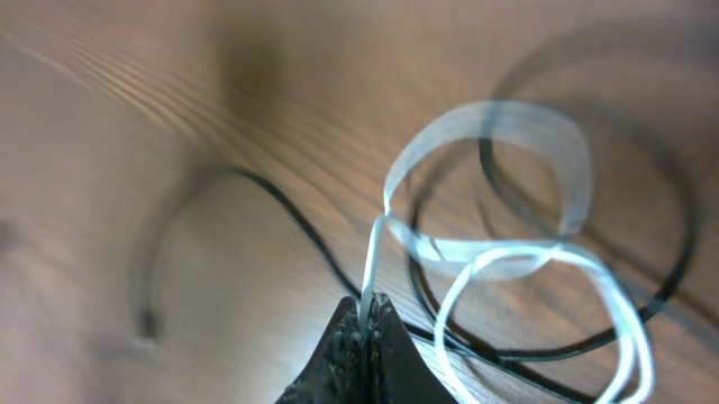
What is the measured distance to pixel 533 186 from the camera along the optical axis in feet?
0.708

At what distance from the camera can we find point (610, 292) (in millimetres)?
192

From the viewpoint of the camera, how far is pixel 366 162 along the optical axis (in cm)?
26.3

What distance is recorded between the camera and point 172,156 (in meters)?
0.348

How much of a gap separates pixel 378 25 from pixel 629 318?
0.818 feet

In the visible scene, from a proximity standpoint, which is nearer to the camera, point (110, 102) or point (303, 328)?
point (303, 328)

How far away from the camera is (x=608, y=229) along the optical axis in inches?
7.76

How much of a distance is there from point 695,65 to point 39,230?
0.604m

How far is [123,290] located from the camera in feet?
1.138

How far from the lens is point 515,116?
226 mm

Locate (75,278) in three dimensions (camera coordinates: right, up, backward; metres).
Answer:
(-0.295, -0.082, -0.379)

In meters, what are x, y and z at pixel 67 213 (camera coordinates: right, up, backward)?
(-0.322, -0.015, -0.403)

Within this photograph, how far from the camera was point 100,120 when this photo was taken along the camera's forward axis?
1.332 ft

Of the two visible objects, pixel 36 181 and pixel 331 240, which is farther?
pixel 36 181

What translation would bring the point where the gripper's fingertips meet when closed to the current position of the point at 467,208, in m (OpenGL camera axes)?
(0.070, 0.030, -0.135)

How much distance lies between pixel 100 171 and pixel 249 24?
0.228m

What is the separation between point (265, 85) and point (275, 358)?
222 mm

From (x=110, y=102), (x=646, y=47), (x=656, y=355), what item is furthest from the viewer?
(x=110, y=102)

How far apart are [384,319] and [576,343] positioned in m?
0.168

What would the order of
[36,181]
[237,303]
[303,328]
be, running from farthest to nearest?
[36,181], [237,303], [303,328]

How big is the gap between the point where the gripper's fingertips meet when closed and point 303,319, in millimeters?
181

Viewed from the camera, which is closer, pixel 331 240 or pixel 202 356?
pixel 331 240

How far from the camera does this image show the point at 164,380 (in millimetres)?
308

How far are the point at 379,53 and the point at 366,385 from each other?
0.825 feet

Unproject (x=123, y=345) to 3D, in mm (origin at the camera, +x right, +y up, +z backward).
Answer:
(-216, -134, -335)

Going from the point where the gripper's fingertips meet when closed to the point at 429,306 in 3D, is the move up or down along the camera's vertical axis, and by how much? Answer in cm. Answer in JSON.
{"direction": "down", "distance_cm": 3.2}

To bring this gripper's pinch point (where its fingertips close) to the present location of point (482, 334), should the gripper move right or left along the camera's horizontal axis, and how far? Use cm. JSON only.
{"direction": "right", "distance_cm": 7.5}
